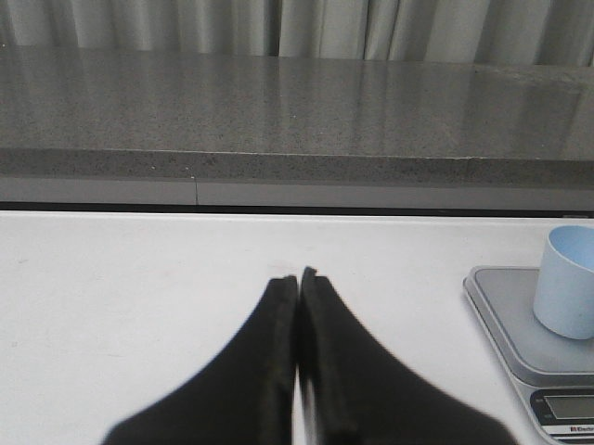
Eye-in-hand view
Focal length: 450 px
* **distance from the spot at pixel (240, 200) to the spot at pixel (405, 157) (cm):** 23.8
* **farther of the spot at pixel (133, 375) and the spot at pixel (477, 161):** spot at pixel (477, 161)
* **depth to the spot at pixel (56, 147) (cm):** 59.7
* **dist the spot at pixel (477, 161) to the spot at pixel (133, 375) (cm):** 49.5
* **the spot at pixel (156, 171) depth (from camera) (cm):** 61.8
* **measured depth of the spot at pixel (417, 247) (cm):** 59.9
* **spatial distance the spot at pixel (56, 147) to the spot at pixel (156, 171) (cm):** 12.8
